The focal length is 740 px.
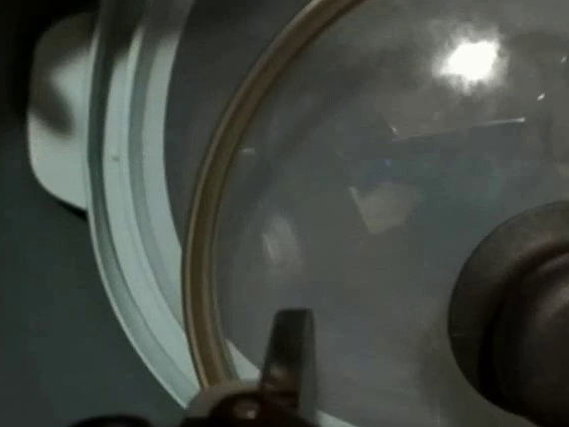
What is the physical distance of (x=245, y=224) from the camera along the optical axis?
19.3 centimetres

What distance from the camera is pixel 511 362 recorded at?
16.7 cm

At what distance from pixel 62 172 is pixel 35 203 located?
0.41 inches

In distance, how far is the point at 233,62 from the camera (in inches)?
7.40

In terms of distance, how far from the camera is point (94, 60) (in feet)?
0.606

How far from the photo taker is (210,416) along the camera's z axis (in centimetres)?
11.5

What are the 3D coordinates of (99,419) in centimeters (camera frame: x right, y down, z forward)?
(-2.7, 3.1, 11.2)

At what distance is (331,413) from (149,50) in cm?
10.7

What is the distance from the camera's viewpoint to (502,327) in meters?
0.170

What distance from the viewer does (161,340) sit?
0.201 meters

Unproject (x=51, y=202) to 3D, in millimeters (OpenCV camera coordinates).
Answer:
(-58, -2, 198)

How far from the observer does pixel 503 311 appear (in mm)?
172

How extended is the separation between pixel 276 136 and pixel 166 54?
32mm

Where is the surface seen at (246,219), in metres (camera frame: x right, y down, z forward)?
(-0.009, 0.002, 0.193)

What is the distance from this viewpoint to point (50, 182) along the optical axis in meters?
0.196
